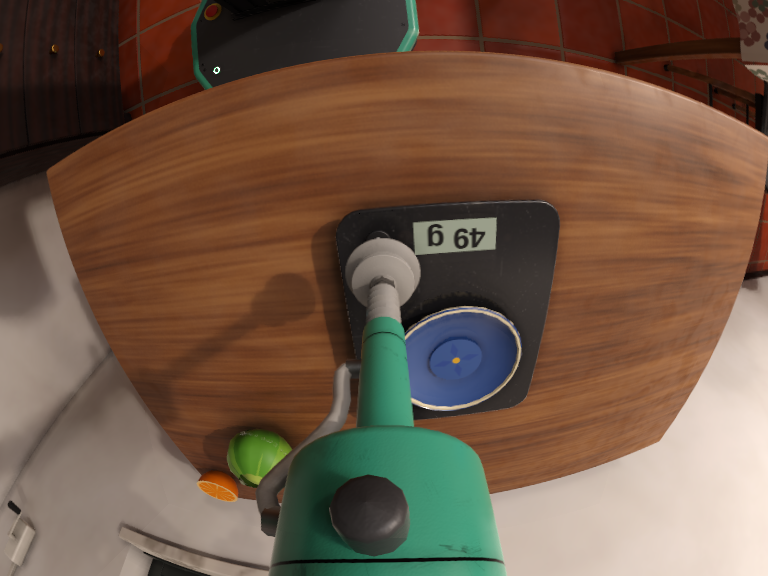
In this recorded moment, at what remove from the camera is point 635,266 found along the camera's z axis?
25.0 cm

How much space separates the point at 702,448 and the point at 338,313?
0.95 metres

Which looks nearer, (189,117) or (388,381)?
(388,381)

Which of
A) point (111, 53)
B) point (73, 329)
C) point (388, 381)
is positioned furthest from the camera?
point (73, 329)

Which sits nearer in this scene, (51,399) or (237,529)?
(237,529)

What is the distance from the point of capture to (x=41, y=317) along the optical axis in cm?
69.4

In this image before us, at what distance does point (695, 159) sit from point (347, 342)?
403 millimetres

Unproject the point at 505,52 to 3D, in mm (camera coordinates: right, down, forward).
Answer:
(369, -714, 734)

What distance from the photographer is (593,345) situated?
294 millimetres

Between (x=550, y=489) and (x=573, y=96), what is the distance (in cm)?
68.6

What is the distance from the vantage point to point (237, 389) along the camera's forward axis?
0.32 m

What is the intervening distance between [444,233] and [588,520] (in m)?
0.65

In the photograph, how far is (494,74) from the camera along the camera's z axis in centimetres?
18.0

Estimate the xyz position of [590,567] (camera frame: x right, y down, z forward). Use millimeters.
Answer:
(379, 512, 333)

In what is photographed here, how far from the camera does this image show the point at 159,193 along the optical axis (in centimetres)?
21.5

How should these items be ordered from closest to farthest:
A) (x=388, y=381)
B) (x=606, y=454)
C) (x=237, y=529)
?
1. (x=388, y=381)
2. (x=606, y=454)
3. (x=237, y=529)

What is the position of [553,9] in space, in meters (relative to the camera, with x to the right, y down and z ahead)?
(0.545, -0.895, 0.640)

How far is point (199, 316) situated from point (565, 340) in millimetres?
366

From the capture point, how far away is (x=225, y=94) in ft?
0.60

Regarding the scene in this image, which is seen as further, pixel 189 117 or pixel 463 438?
pixel 463 438

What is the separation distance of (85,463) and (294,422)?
35.56 inches

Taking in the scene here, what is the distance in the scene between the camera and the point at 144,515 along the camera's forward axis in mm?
465

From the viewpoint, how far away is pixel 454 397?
0.28 metres
